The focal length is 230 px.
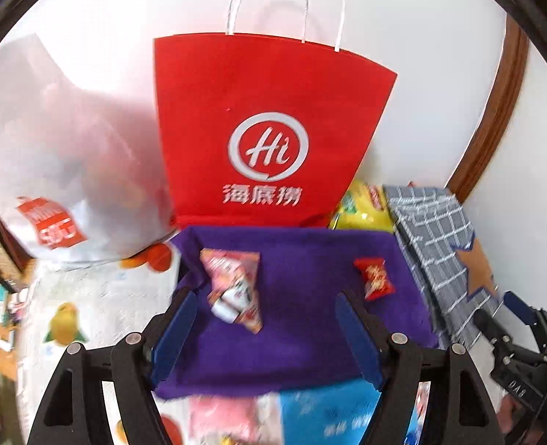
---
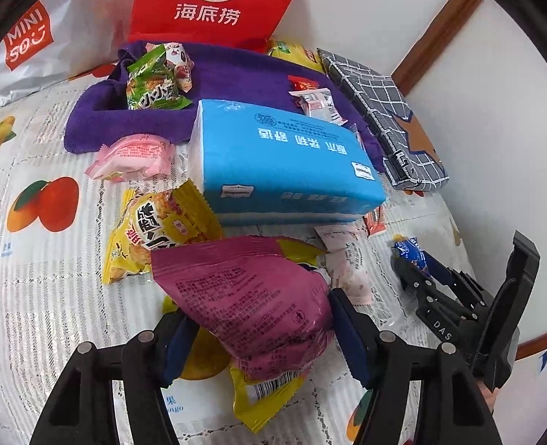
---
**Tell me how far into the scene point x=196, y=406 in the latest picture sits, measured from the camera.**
It's about 9.6 cm away.

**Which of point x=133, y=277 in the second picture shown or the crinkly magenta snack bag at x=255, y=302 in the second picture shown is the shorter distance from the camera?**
The crinkly magenta snack bag at x=255, y=302 in the second picture shown sits closer.

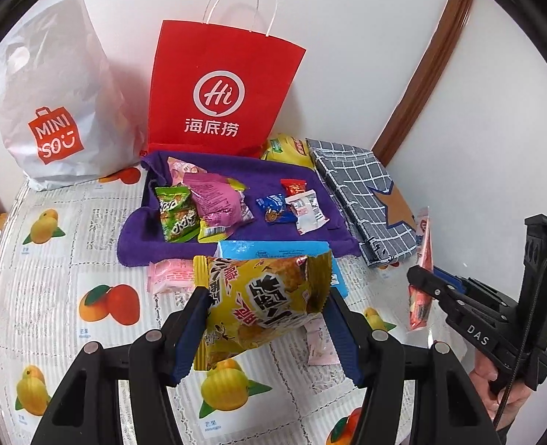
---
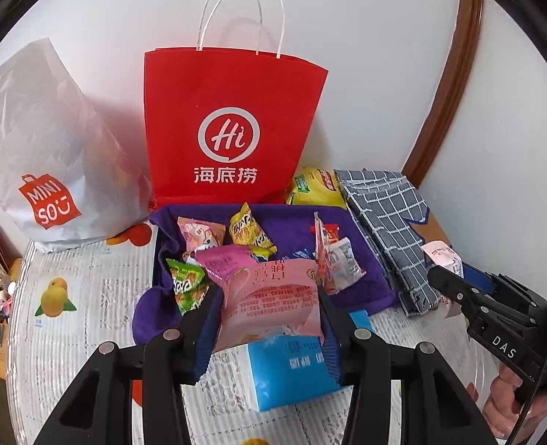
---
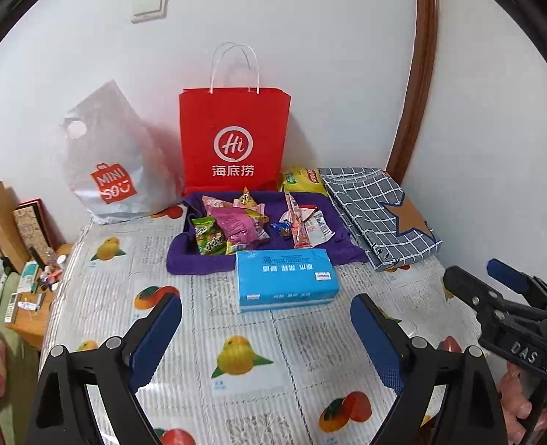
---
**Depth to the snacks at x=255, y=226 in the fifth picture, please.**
41.8 cm or so.

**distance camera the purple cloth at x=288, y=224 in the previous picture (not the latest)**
The purple cloth at x=288, y=224 in the previous picture (not the latest) sits about 39.9 cm away.

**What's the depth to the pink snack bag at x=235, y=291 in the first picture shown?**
22.4 cm.

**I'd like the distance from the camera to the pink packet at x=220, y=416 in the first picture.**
15.4 cm.

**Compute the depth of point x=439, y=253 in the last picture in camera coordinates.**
Looks like 58.9 cm.

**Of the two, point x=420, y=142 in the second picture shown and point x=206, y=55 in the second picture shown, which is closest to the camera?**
Point x=206, y=55 in the second picture shown is nearer.

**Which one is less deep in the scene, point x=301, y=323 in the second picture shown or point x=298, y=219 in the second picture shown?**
Point x=301, y=323 in the second picture shown.

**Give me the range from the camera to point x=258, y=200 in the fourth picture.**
I'd say 37.8 cm.

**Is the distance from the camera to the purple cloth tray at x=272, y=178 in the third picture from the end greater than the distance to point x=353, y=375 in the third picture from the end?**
Yes

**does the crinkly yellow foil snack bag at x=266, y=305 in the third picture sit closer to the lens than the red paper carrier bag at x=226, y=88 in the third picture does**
Yes

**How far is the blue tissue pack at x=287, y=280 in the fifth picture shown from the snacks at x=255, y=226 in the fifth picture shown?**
That's roughly 13.4 cm.

